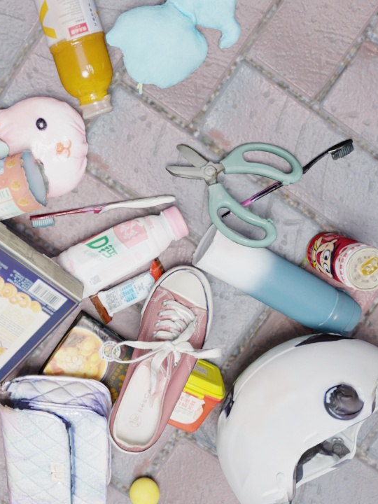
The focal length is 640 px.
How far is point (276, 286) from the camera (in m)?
0.776
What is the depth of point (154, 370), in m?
0.698
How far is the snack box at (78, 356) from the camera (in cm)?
83.2
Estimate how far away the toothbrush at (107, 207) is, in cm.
81.3
